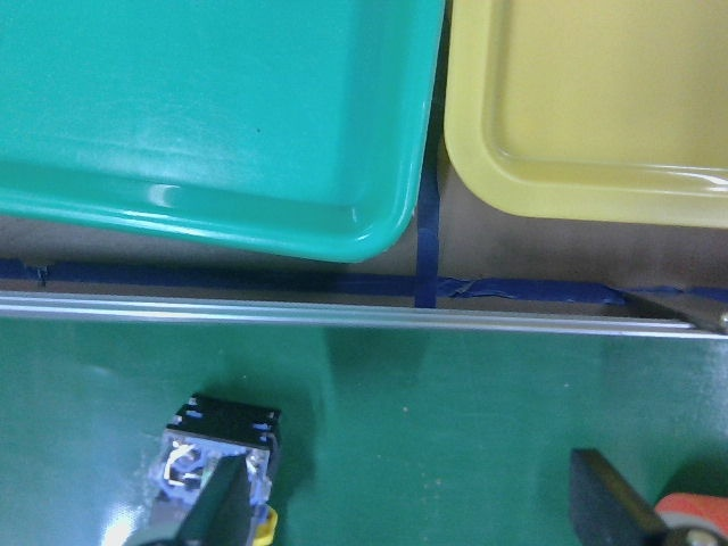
What forward advance puts the fingertips level with the yellow tray at (587, 108)? 0.084 m.
Aligning with the yellow tray at (587, 108). Lateral correction? Vertical correction? 0.084 m right, 0.121 m up.
